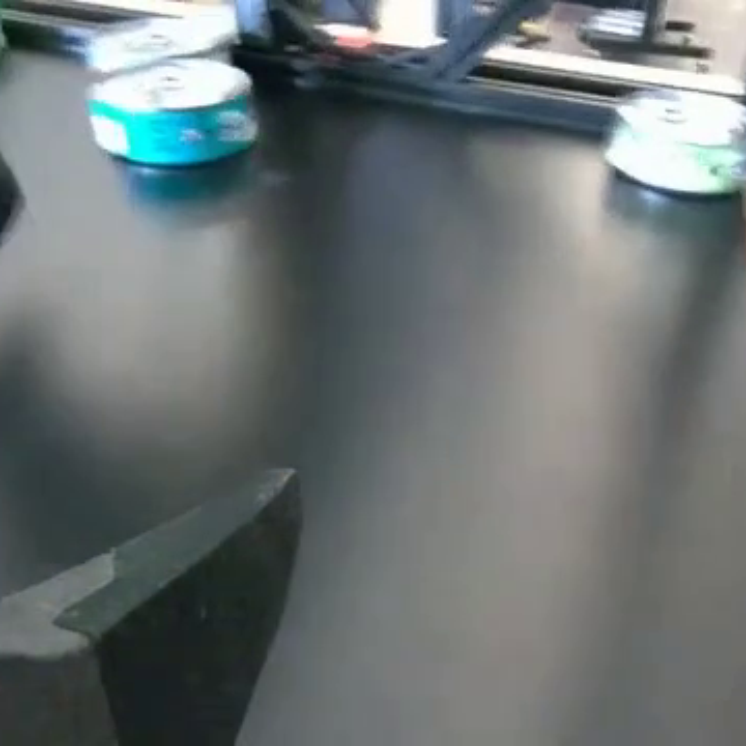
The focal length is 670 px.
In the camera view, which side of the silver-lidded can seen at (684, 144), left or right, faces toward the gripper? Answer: left
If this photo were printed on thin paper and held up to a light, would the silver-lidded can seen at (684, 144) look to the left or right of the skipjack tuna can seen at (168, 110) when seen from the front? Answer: right
